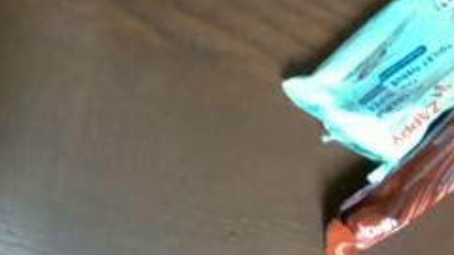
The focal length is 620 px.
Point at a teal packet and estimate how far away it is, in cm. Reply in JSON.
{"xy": [436, 51], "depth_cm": 33.8}
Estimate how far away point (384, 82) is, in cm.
33.5
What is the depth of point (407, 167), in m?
0.34
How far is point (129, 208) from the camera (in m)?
0.35
